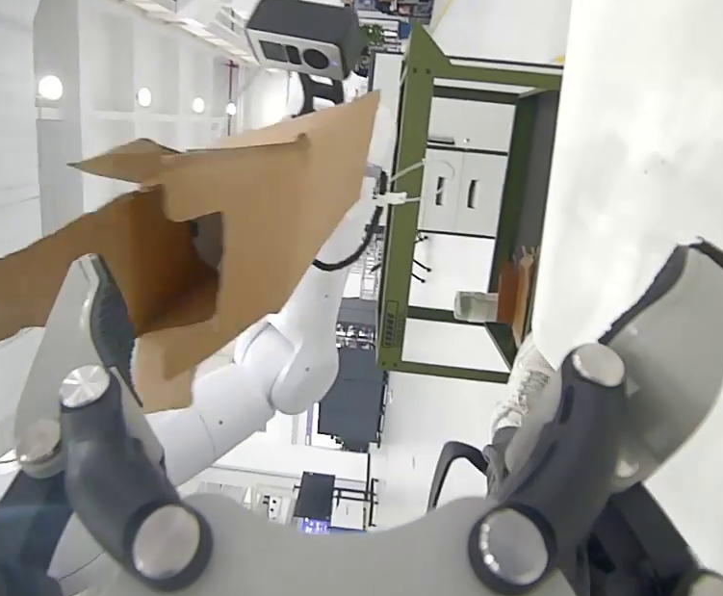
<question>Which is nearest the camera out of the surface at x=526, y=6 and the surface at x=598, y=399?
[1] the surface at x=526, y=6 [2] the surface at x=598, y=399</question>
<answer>2</answer>
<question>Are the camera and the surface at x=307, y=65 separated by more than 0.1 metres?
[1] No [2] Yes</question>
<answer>2</answer>
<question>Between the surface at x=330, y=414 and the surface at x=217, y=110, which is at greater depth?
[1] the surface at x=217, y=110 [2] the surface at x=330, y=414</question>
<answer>1</answer>
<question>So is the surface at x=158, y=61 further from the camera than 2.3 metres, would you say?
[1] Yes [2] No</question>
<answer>1</answer>
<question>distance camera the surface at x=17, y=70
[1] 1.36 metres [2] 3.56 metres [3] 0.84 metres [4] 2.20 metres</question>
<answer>2</answer>
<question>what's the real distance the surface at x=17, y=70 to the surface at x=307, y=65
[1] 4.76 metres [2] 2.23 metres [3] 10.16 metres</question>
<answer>1</answer>
